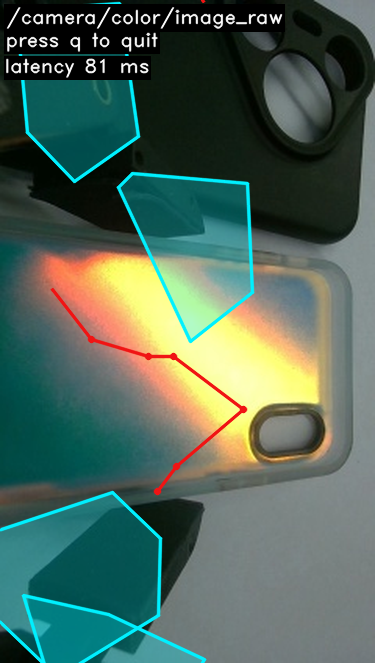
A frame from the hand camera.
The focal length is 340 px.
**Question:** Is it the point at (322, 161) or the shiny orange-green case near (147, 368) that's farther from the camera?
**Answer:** the point at (322, 161)

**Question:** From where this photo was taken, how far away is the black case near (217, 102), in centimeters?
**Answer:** Somewhere near 10.1 cm.

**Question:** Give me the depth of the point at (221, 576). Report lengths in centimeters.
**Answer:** About 11.3 cm from the camera.

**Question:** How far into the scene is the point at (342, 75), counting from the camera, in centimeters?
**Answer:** That's 12.7 cm.

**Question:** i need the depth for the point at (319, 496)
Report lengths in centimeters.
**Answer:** 12.9 cm, roughly.

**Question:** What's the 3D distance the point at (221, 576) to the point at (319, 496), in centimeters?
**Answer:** About 4.7 cm.

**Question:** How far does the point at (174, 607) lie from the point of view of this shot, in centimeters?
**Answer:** About 10.7 cm from the camera.

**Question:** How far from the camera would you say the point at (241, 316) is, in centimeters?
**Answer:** 9.6 cm or so.

